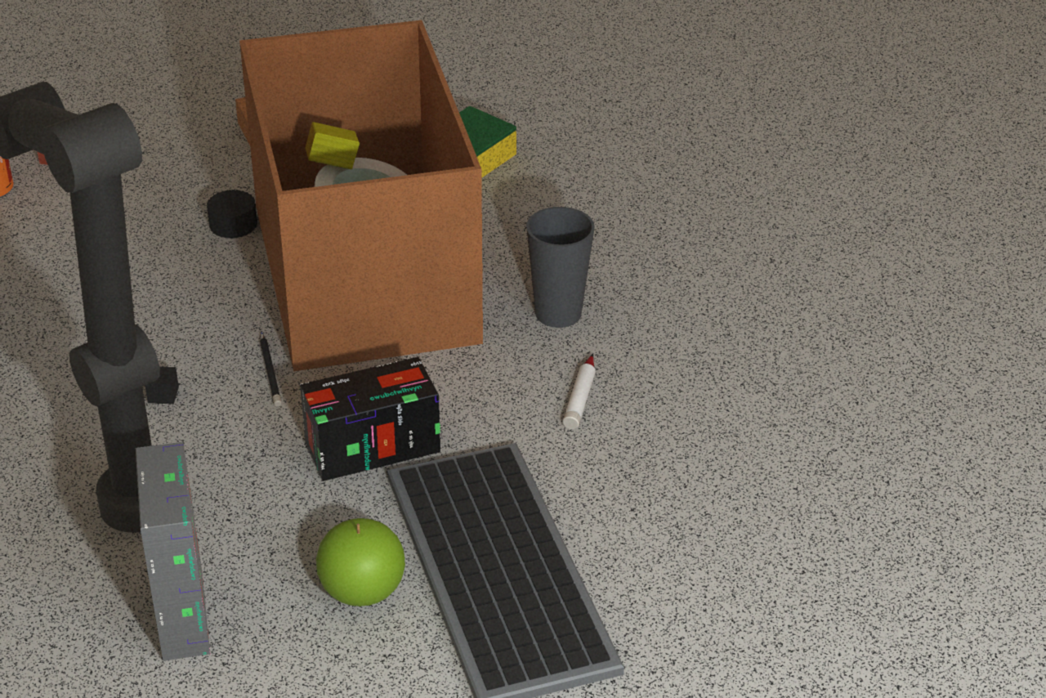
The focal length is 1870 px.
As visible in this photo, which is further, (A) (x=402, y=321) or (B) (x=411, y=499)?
(A) (x=402, y=321)

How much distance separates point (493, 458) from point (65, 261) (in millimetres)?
584

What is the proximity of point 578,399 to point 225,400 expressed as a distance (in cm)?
35.7

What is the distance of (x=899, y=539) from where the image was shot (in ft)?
5.73

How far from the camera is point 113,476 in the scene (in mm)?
1725

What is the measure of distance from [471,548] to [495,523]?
0.04 m

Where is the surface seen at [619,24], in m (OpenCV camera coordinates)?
(0.128, -0.431, 2.487)

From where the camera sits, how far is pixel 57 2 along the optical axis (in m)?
2.52

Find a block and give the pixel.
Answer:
[332,145]

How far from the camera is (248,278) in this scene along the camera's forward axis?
2051 millimetres

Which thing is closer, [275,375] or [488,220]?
[275,375]

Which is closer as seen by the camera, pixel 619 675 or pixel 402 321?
pixel 619 675

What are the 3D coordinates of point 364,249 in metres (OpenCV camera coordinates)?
(-0.157, -0.098, 1.853)

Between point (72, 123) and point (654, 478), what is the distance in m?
0.66

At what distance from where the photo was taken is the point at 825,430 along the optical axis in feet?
6.11

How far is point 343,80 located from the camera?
6.789ft

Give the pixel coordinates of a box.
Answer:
(371, 418)

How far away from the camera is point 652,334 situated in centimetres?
197.9

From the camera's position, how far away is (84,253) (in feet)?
5.06
